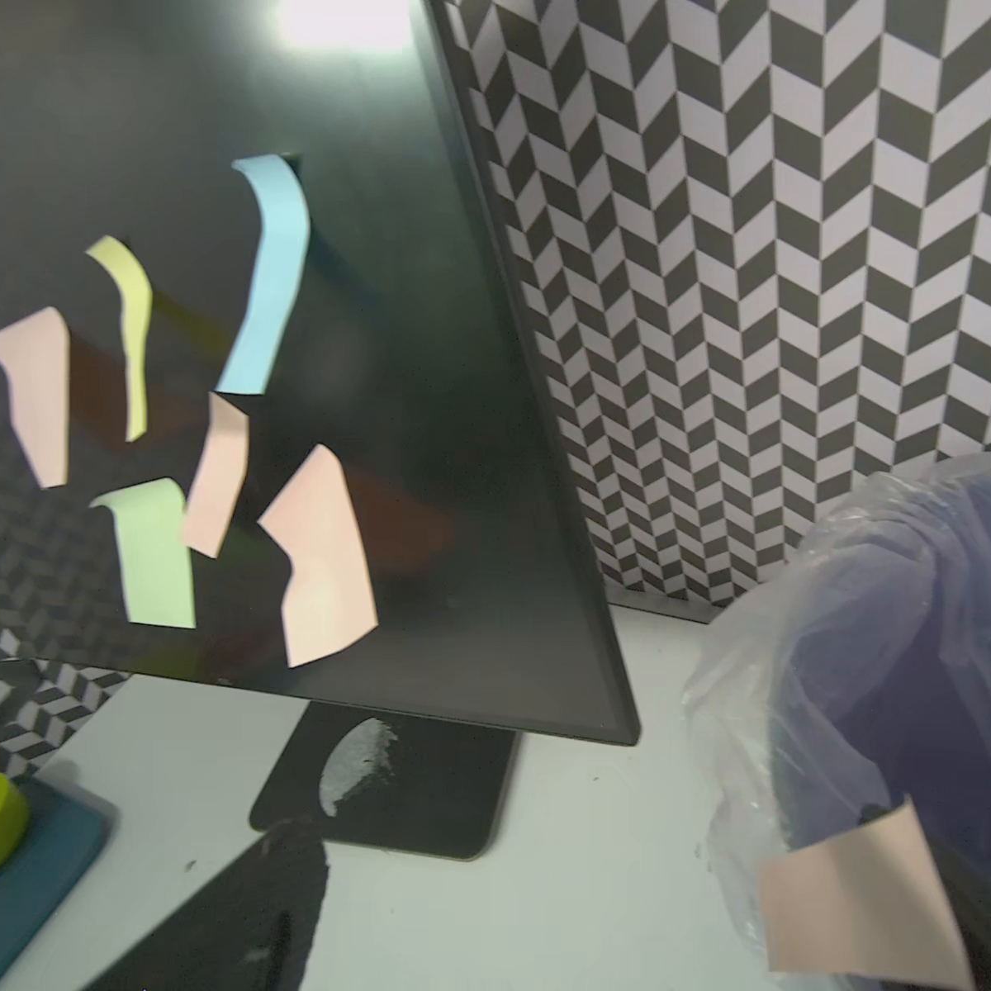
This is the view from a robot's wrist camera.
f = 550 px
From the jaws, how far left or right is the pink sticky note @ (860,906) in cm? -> right: 4.3cm
